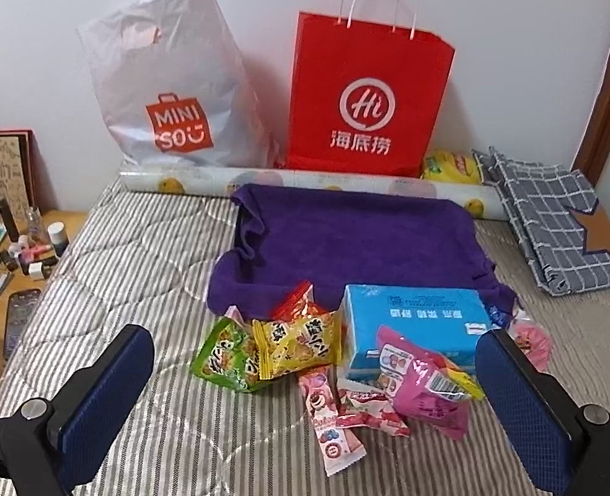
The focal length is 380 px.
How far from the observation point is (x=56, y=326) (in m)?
0.358

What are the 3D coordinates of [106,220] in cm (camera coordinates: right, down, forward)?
(-29.3, -3.6, 50.7)

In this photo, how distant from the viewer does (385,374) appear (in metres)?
0.321

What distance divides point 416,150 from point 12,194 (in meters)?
0.865

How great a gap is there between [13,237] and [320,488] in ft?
2.573

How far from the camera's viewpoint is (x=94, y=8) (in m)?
0.517

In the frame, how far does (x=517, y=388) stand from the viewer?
3.21 inches

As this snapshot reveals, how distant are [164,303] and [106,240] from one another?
0.148 m

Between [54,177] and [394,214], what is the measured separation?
74.7cm

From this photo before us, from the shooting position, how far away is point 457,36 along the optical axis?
58.1 cm

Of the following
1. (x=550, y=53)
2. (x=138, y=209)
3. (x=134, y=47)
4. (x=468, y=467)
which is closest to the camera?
(x=468, y=467)

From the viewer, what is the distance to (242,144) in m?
0.564

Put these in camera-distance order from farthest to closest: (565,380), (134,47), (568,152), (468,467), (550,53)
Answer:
(568,152), (550,53), (134,47), (565,380), (468,467)

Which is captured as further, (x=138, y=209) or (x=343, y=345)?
(x=138, y=209)

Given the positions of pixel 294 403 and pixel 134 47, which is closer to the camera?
pixel 294 403

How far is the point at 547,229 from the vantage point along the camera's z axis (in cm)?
55.9

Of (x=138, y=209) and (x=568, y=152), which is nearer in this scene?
(x=138, y=209)

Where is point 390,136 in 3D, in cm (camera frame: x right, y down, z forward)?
(13.6, -17.6, 57.8)

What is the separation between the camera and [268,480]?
279 mm

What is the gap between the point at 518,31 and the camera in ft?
1.853

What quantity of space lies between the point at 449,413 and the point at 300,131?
0.456m

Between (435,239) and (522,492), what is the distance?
1.250 ft

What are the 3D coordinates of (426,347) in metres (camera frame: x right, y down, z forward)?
(0.113, 0.094, 0.337)
